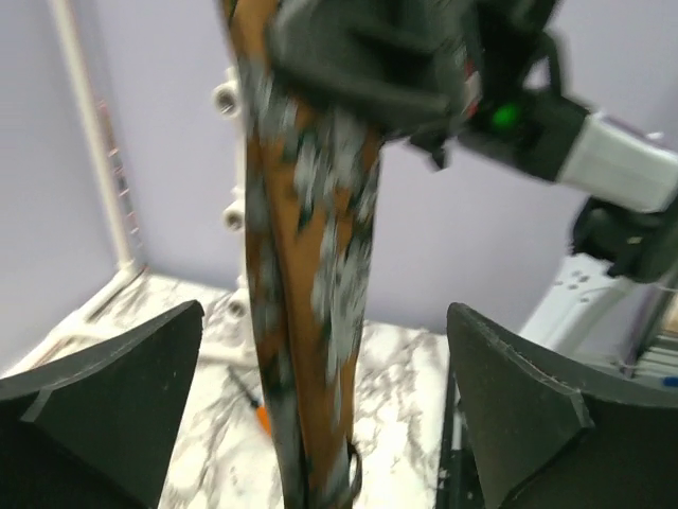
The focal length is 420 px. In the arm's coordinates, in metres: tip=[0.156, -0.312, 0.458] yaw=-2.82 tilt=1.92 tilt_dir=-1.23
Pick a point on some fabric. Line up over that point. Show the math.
Fabric: at (311, 159)
Spot straight below the gripper: (323, 312)
Gap right in the picture ≈ -0.004 m
Gap up in the picture ≈ -0.004 m
Picture right, in the arm's axes = (cos(yaw), sin(yaw)) = (cos(-2.82), sin(-2.82)) = (-0.949, -0.316)
Picture up, in the arm's axes = (-sin(yaw), cos(yaw)) = (0.316, -0.949)
Move = gap right * picture right + gap up * picture up = -0.004 * (-0.949, -0.316) + (-0.004) * (0.316, -0.949) = (0.003, 0.005) m
Target = tip + move = (0.156, -0.312) + (0.003, 0.005) = (0.159, -0.307) m
Length of the move = sqrt(0.003^2 + 0.005^2) = 0.006 m
Lined up before moving (within 0.02 m)? 0.006 < 0.02, so yes
